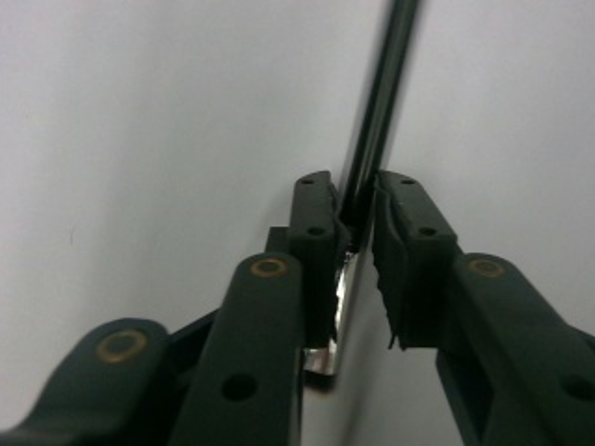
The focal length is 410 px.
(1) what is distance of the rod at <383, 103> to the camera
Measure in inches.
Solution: Looks like 4.1 in.
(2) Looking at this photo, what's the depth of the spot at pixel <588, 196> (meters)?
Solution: Close to 0.104 m.
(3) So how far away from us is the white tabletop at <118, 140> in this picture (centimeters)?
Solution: It's roughly 11.1 cm from the lens.
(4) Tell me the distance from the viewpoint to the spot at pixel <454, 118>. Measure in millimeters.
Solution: Approximately 105 mm.
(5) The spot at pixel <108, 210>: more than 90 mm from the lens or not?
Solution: yes
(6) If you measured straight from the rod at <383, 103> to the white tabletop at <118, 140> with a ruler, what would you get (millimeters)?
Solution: Around 72 mm.
